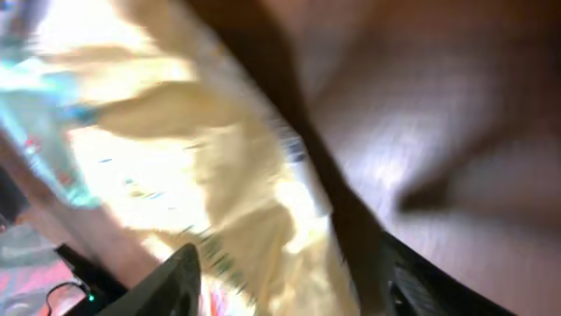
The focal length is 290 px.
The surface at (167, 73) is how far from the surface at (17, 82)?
~10.1 centimeters

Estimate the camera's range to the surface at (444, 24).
~6.7 centimeters

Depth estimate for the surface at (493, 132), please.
~7.3 centimeters

